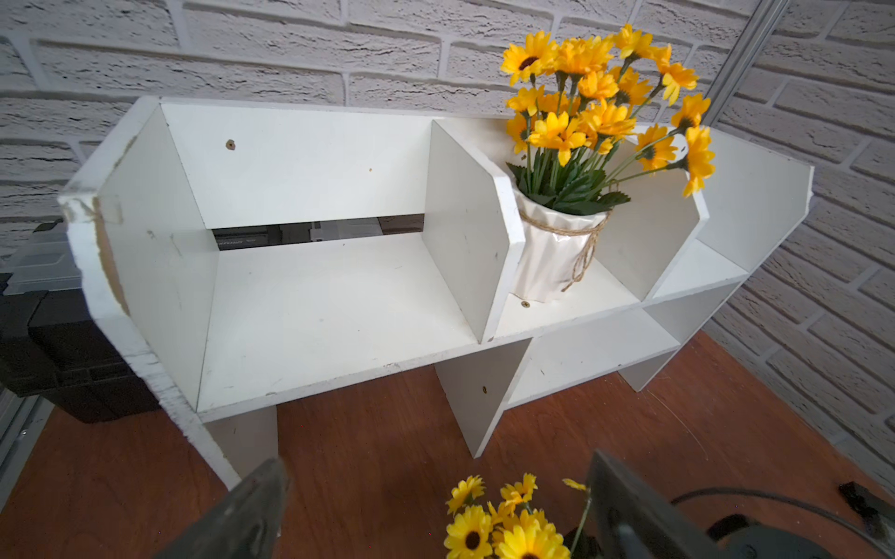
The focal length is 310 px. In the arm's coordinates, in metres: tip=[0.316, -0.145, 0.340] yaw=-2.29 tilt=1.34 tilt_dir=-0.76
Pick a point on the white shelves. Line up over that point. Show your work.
White shelves: at (330, 310)
Spot straight below the gripper: below the image
Offset right in the image: about -0.075 m
Offset up in the image: about 0.133 m
Image right, in the arm's axes = (cos(yaw), sin(yaw)) = (cos(-2.29), sin(-2.29)) = (-0.659, -0.752)
Image up, in the arm's axes = (-sin(yaw), cos(yaw)) = (0.752, -0.659)
Move = offset right * image right + offset up * image up = -0.075 * (-0.659, -0.752) + 0.133 * (0.752, -0.659) = (0.149, -0.031) m
Target = tip + move = (0.316, -0.145) + (0.149, -0.031) = (0.465, -0.176) m
Length of the move = sqrt(0.149^2 + (-0.031)^2) = 0.152 m
Lined up before the move (within 0.02 m)? 0.152 >= 0.02, so no
